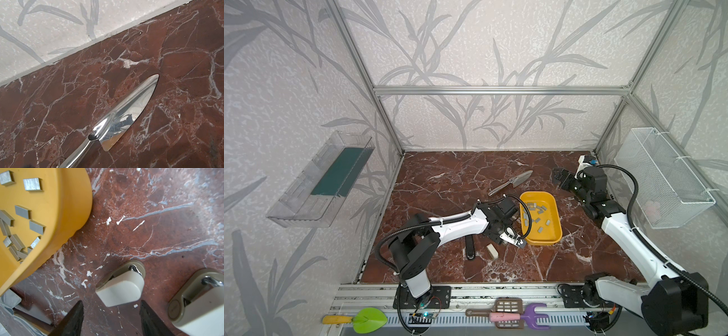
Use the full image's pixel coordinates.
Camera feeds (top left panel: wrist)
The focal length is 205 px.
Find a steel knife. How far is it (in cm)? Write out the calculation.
Pixel: (110, 125)
Opposite edges: (92, 129), (111, 147)
Size in pixels = √((111 − 92)² + (147 − 129)²) = 26 px
True size ≈ 4.6 cm
Distance = focal length × true size / size in pixels = 205 × 4.6 / 26 = 36.3 cm
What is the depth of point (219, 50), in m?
0.37
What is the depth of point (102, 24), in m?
0.56
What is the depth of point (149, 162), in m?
0.33
